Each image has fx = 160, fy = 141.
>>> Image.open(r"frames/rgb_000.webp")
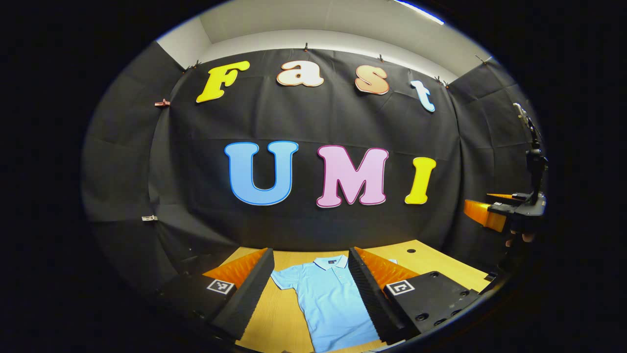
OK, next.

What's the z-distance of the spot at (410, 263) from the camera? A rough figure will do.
About 57 cm.

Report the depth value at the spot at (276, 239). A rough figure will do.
About 75 cm from the camera.

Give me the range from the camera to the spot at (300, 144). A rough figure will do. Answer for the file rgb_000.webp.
The spot at (300, 144) sits about 68 cm away.

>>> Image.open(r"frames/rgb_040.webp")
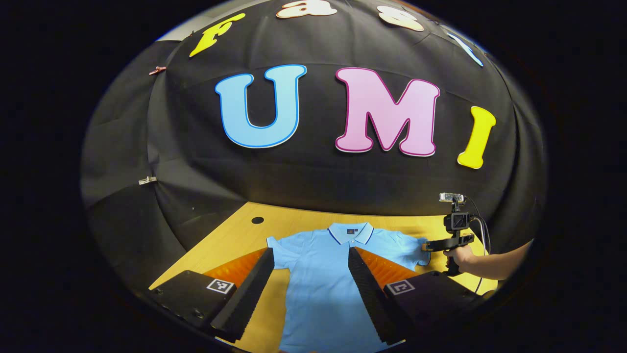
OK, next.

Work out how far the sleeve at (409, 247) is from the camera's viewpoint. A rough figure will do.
The sleeve at (409, 247) sits about 43 cm away.

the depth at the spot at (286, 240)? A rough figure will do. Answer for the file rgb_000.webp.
Depth: 76 cm.

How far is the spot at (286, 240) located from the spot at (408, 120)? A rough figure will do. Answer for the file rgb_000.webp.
Roughly 98 cm in a straight line.

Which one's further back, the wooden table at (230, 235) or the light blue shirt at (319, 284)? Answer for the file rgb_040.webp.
The wooden table, I'd say.

